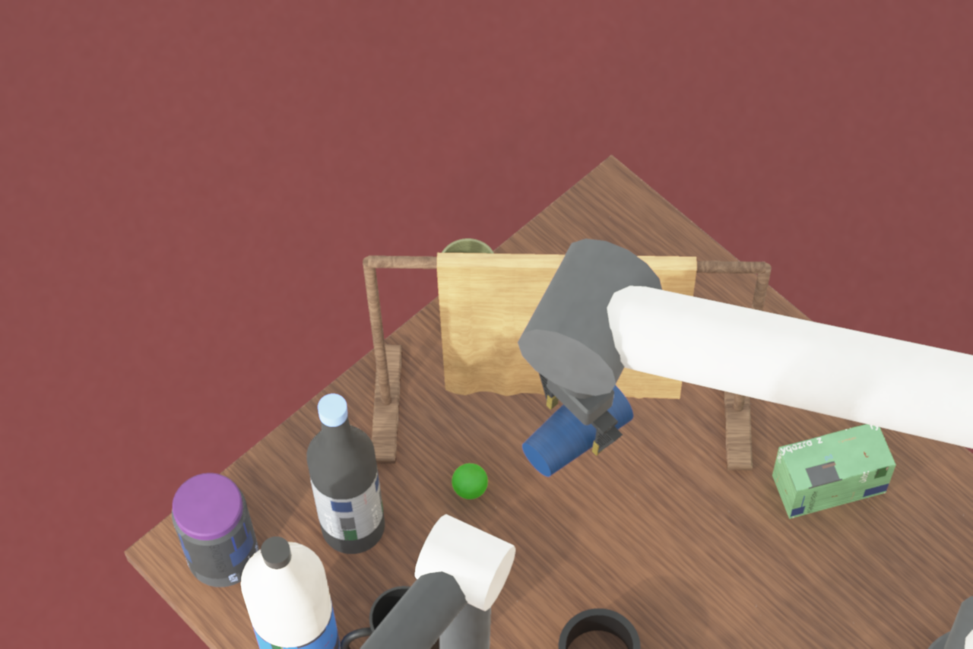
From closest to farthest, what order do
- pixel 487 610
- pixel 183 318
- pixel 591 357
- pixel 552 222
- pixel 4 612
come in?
pixel 487 610 → pixel 591 357 → pixel 552 222 → pixel 4 612 → pixel 183 318

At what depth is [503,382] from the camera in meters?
2.387

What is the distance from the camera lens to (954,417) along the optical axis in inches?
69.16

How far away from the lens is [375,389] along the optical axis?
2480 mm

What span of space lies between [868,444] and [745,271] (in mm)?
316

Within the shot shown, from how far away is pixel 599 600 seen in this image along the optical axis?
92.45 inches

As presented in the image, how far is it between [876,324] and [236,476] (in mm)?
1462

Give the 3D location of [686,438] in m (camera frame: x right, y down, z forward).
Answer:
(0.242, 0.139, 2.452)

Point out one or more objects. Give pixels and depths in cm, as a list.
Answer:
- ball (470, 481): 238.3 cm
- bottle (345, 481): 221.9 cm

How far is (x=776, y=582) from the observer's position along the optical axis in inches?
92.76

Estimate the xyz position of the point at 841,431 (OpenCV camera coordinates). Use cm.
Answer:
(41.6, 12.5, 236.8)

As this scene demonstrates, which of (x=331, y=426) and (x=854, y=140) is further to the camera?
(x=854, y=140)

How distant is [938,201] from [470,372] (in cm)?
153.6

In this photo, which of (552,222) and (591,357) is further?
(552,222)

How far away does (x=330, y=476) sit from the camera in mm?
2216

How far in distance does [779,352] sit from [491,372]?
23.71 inches

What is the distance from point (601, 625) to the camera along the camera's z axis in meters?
2.314

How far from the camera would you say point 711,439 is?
245.1 centimetres
